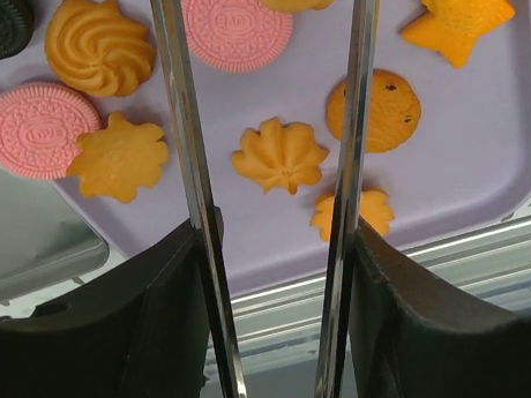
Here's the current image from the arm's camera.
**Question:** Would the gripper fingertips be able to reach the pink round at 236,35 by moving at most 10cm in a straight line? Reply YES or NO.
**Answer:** YES.

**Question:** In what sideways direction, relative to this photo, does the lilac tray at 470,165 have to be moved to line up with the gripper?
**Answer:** Left.

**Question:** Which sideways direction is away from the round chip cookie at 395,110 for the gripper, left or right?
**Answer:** Left.

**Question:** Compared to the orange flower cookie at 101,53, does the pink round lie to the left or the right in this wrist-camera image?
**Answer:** Right.

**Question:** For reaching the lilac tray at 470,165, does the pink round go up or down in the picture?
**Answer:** Down.

